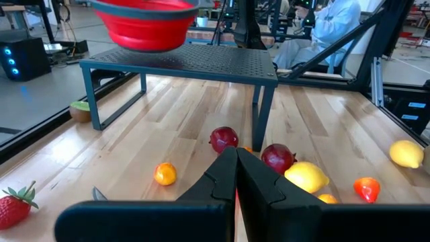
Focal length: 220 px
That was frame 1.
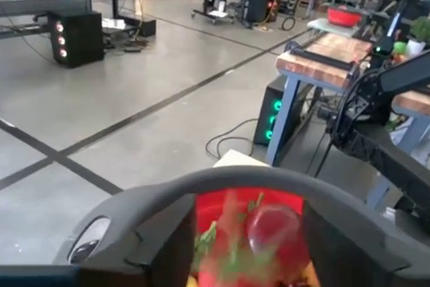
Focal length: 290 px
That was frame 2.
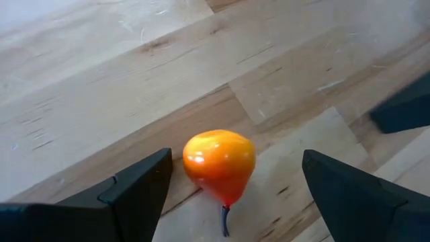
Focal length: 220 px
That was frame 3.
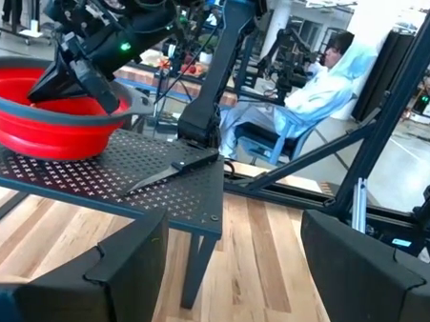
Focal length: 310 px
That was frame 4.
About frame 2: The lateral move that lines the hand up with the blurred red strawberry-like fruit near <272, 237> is 0.6 inches right.
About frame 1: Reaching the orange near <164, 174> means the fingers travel 3.3 inches left, 4.6 inches down and 6.5 inches forward.
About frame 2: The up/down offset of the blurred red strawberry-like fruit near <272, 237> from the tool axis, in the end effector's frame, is 1.5 inches down.
